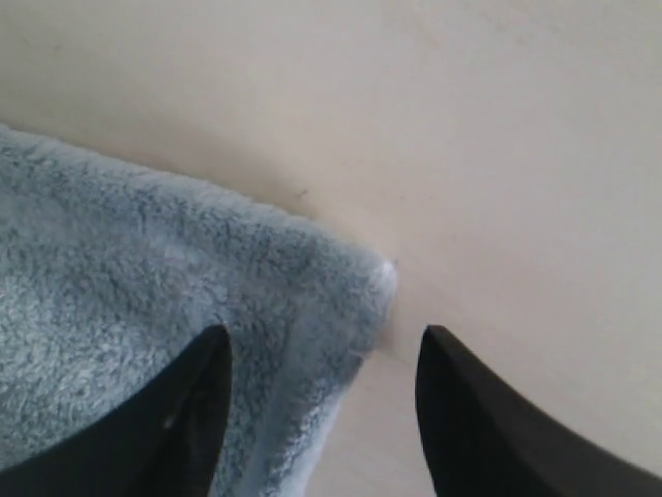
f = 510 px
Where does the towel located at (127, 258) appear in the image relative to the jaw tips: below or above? In the image, the towel located at (127, 258) is above the jaw tips.
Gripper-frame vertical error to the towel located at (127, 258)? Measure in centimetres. The up/down offset of the towel located at (127, 258) from the tool axis, in the end effector's frame, is 2.1 centimetres up.
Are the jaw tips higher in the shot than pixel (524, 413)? Yes.
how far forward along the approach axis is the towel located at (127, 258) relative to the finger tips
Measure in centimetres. Along the gripper's pointing direction, the towel located at (127, 258) lies ahead of the fingertips by 1.5 centimetres.
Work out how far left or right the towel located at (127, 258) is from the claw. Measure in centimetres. For the fingers to line up with the towel located at (127, 258), the hand should shift 4.9 centimetres to the left.
